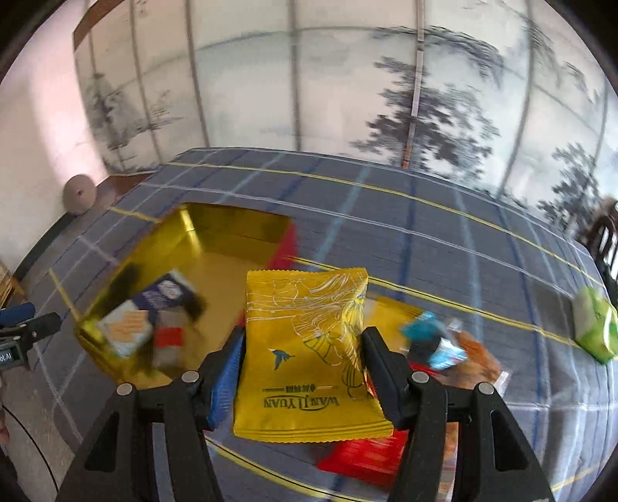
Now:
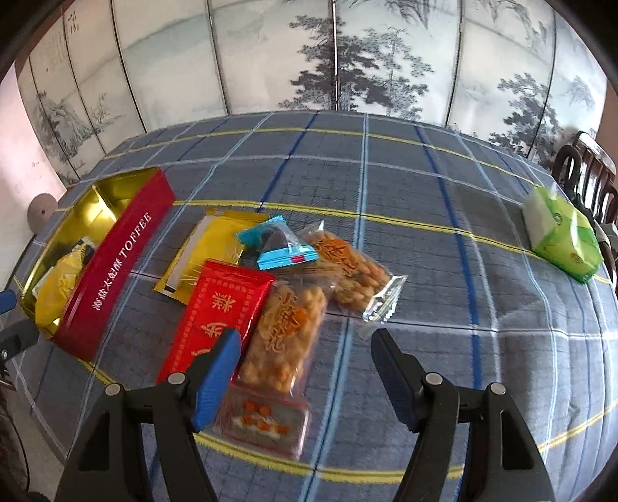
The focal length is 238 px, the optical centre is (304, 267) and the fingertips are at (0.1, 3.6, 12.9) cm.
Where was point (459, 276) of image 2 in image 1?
[533, 366]
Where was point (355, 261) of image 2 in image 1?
[486, 360]
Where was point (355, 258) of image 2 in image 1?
[487, 358]
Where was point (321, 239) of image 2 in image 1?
[465, 340]
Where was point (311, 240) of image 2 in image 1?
[457, 340]
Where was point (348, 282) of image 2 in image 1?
[481, 377]
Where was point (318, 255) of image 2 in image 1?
[466, 356]
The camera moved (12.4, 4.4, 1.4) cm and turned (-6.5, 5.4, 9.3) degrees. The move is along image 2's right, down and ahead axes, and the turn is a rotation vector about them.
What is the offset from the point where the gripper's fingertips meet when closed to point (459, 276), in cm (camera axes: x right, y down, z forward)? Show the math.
In image 1: (533, 366)
Lens distortion: too large to triangulate
Depth ~ 17.4 cm
Right of the camera ~ 13.4 cm
Down from the camera ~ 0.8 cm
Offset = (right, down, depth) - fingertips = (13.4, 0.8, 17.4) - (0.1, 3.6, 12.9) = (13.3, -2.8, 4.5) cm
Between the fingers? no
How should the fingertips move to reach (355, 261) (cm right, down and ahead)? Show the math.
In image 1: (486, 360)
Lens distortion: too large to triangulate
Depth ~ 16.5 cm
Right of the camera = (x - centre x) * depth / focal length = (355 - 304) * 16.5 / 238 = 3.5 cm
Down from the camera = (y - centre y) * depth / focal length = (261 - 267) * 16.5 / 238 = -0.4 cm
Offset = (right, down, depth) - fingertips = (3.5, -0.4, 16.5) - (0.1, 3.6, 12.9) = (3.4, -4.0, 3.6) cm
Between the fingers? no
